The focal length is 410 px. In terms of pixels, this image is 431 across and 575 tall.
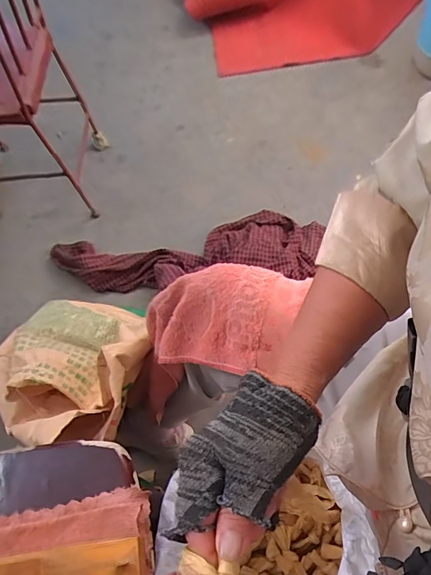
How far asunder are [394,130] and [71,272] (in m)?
0.899

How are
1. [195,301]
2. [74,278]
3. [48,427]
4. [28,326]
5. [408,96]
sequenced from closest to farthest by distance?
[195,301]
[48,427]
[28,326]
[74,278]
[408,96]

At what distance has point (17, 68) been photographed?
101.1 cm

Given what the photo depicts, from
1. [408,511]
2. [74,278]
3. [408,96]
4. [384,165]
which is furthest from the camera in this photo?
[408,96]

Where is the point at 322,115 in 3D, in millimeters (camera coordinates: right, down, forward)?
(289, -402, 1189)

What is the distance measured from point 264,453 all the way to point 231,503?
33mm

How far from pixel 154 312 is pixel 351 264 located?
31.6 centimetres

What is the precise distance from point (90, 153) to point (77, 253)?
1.082 feet

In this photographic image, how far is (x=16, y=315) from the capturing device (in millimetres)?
1061

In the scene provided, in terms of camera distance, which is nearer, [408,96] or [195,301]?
[195,301]

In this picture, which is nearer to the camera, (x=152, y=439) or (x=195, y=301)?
(x=195, y=301)

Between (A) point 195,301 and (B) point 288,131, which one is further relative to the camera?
(B) point 288,131

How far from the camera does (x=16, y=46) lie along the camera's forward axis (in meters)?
1.063

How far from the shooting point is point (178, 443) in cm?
77.3

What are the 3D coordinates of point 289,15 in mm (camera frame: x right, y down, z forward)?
(232, -692, 1387)

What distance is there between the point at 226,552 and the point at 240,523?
17mm

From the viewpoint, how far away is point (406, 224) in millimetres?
309

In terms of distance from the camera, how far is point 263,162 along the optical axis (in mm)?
1195

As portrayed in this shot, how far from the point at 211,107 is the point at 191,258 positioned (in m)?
0.463

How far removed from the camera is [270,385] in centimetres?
25.5

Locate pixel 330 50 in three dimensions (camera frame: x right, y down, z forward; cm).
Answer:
(34.4, -61.2, 135.4)

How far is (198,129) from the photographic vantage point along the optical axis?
49.32 inches

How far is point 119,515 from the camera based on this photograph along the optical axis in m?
0.360
